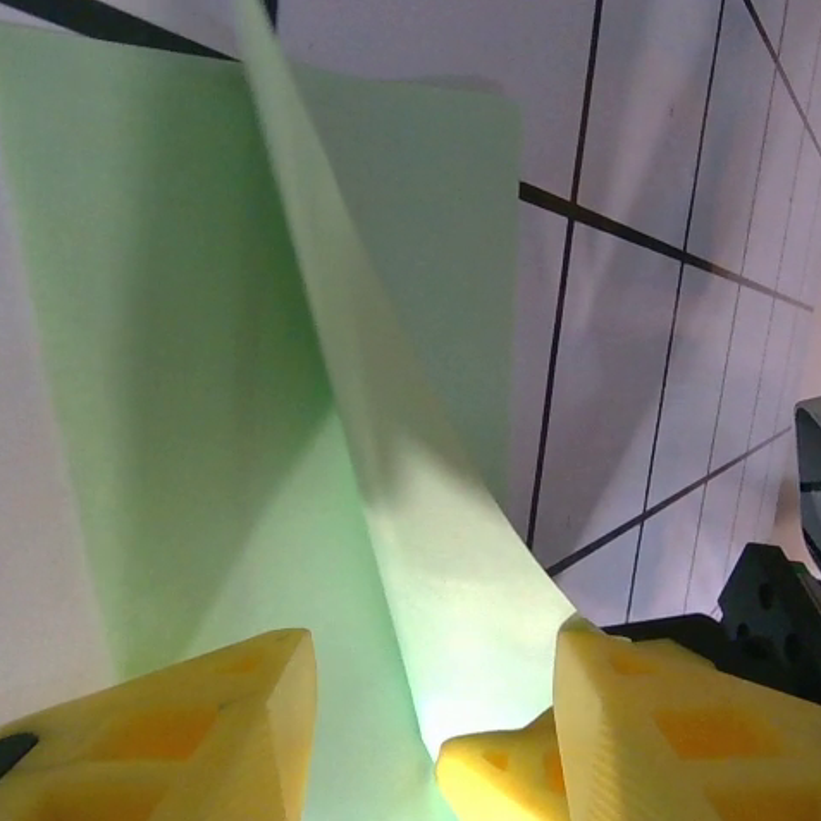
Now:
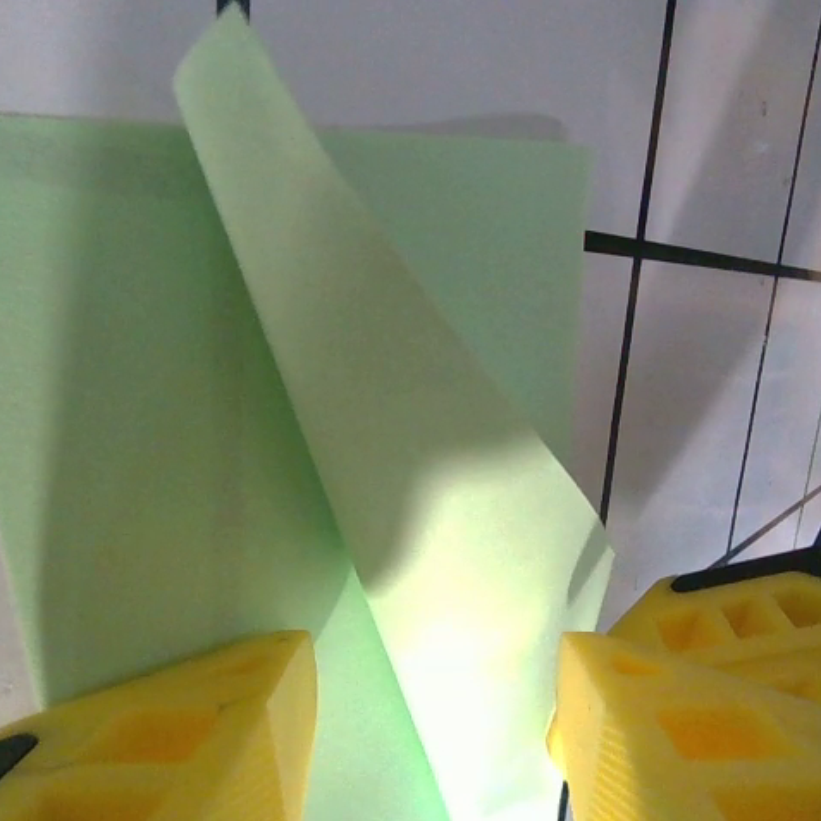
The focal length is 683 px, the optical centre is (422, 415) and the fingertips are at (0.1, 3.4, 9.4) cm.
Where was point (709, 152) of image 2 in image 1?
[628, 138]
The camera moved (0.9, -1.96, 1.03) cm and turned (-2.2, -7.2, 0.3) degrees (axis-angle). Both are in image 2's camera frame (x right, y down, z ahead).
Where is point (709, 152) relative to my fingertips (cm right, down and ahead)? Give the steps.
In image 1: (628, 138)
Lens distortion: small
Corrected for the turn = (628, 138) rotated by (2.2, 7.2, -0.3) degrees = (729, 91)
Disparity in y = 91 - 152 = -61 px
Pixels from centre = 91 - 415 = -324 px
Depth = (focal length * move down - pixels from centre * move ahead) / disparity = (683 * (-1.96) - (-324) * 1.03) / (-61) = (-1338.68 - (-333.72)) / (-61) = -1004.96 / (-61) = 16.5 cm
Right of the camera ~ 7.1 cm
Down from the camera ~ -6.5 cm
Offset = (right, down, depth) - fingertips = (7.1, -6.5, 16.5) - (0.1, 3.4, 9.4) = (7.0, -9.9, 7.1) cm
Between the fingers? no
